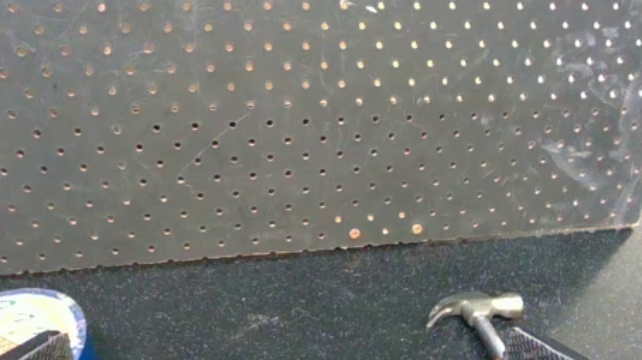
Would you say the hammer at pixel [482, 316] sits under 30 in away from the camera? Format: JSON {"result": true}
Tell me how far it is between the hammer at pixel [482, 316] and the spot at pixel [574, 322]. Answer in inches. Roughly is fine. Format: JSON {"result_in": 3}
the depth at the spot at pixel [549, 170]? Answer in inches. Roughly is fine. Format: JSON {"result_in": 15}
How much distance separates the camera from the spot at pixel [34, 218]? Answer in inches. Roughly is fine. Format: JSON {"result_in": 12}
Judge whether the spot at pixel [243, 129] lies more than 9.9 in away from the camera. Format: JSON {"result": true}
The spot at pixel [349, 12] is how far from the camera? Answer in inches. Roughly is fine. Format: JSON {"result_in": 12}
